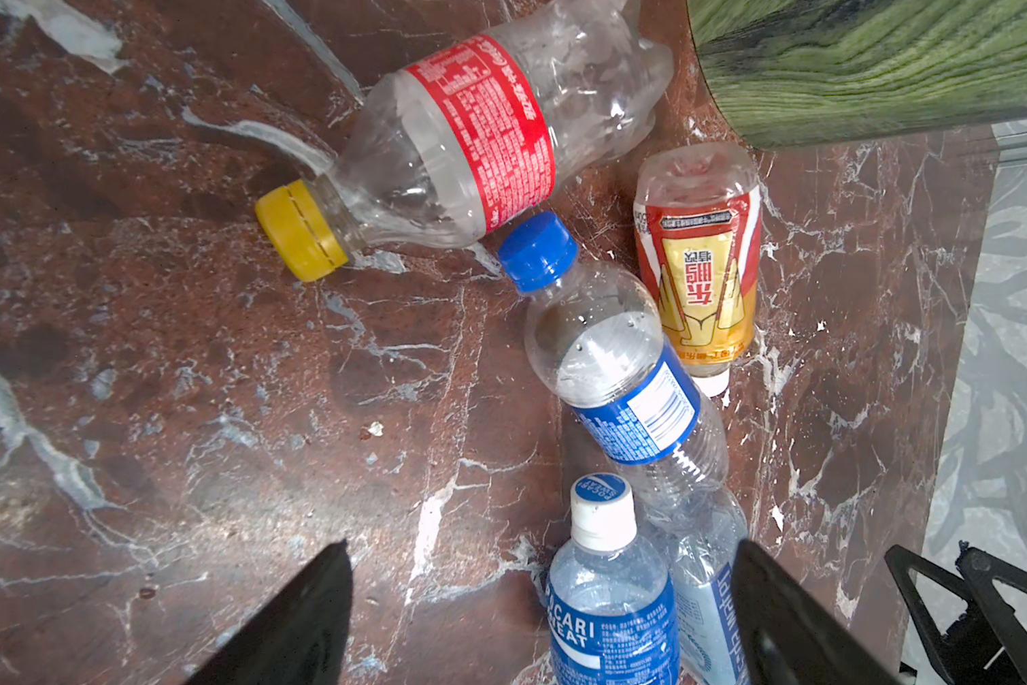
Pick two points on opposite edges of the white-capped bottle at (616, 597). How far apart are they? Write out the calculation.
True size ≈ 6.0 cm
Opposite edges: (545, 605), (673, 592)
Apparent size = √((673 − 545)² + (605 − 592)²) = 129 px
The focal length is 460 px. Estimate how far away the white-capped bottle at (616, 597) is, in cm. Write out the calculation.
Distance from the camera = focal length × true size / apparent size = 460 × 6.0 / 129 = 21.4 cm
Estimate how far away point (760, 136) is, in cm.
30.6
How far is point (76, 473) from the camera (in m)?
0.14
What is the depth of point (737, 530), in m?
0.25
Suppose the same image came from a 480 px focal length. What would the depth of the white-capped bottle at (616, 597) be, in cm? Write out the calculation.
Distance from the camera = focal length × true size / apparent size = 480 × 6.0 / 129 = 22.3 cm
